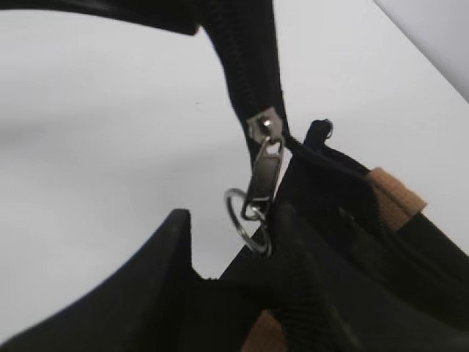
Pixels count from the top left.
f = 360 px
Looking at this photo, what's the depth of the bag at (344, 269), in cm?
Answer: 8.2 centimeters
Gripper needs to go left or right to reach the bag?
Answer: right
